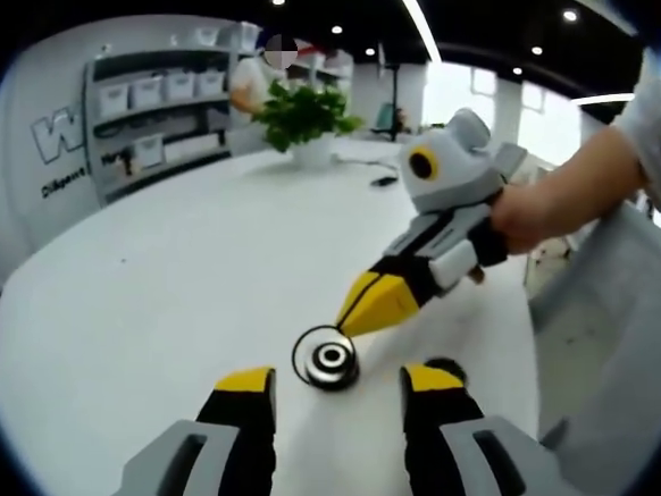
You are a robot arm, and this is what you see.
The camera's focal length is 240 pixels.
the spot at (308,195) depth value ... 54.9 cm
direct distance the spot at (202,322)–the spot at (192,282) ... 8.1 cm
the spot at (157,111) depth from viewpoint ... 151.2 cm
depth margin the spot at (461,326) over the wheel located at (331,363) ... 4.8 cm
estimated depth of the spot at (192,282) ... 27.5 cm
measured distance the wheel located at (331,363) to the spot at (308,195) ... 43.8 cm
